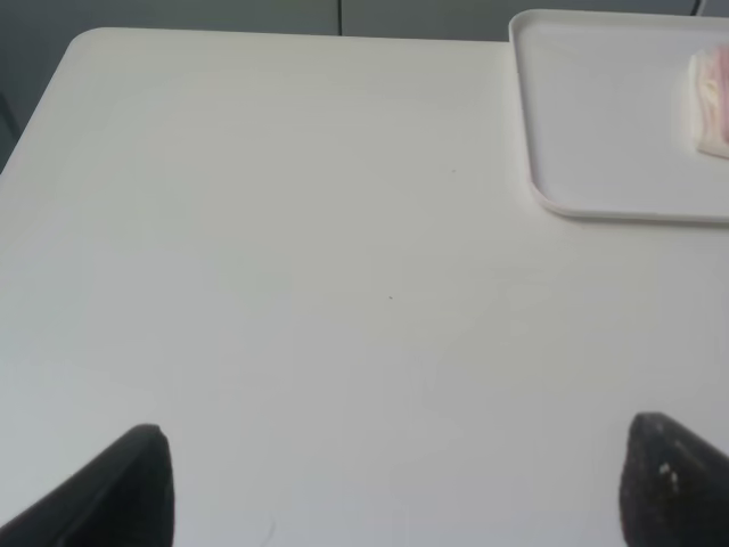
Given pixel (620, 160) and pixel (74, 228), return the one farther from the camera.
Pixel (620, 160) is further.
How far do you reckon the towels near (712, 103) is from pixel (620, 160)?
Best guess: 102 mm.
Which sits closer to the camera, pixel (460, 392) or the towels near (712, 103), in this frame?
The closer one is pixel (460, 392).
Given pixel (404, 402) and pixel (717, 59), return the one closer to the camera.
Closer: pixel (404, 402)
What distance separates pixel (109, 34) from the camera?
That's 660 mm.
